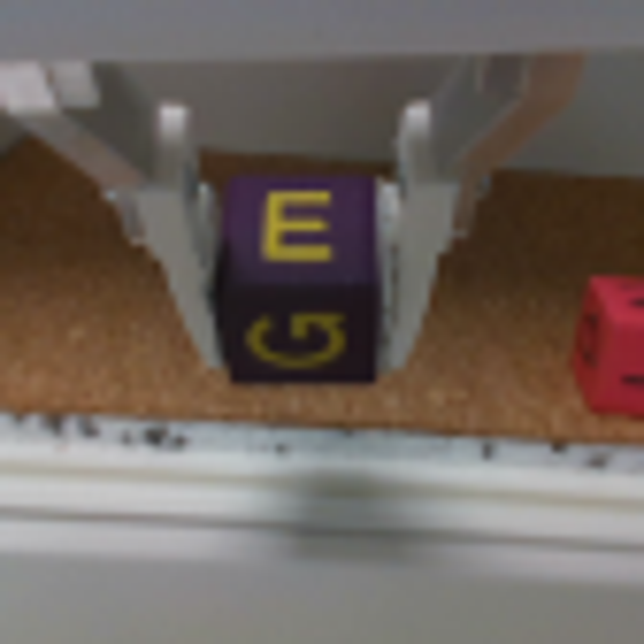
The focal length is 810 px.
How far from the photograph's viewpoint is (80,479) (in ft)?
0.79

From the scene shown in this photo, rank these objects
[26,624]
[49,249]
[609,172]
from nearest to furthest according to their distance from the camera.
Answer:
[26,624]
[49,249]
[609,172]

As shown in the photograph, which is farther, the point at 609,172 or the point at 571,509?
the point at 609,172

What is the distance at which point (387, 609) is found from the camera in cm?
21.8

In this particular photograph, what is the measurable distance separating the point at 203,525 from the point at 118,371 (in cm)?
6.9

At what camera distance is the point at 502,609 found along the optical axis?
22.0cm

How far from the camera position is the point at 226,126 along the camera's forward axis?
510 mm

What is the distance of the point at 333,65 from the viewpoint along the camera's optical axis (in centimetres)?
47.4

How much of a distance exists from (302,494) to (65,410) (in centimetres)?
7.8

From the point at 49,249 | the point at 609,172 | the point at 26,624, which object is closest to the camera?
the point at 26,624

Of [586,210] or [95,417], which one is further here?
[586,210]

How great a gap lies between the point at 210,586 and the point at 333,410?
67mm

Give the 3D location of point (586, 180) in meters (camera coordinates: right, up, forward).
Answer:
(0.158, 0.088, 0.498)

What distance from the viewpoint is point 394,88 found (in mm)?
484

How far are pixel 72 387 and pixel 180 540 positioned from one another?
6.8 cm

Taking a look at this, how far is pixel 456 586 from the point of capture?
0.22 m

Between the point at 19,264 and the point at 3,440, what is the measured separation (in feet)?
0.36

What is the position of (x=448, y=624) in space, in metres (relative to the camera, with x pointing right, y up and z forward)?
(0.032, -0.082, 0.219)

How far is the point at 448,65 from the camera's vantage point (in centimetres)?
46.7

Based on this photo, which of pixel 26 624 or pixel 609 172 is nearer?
pixel 26 624

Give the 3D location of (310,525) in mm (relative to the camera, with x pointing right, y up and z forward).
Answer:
(-5, -57, 229)

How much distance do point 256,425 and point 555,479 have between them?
95 mm

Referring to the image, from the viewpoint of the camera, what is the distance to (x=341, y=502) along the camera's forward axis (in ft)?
0.78
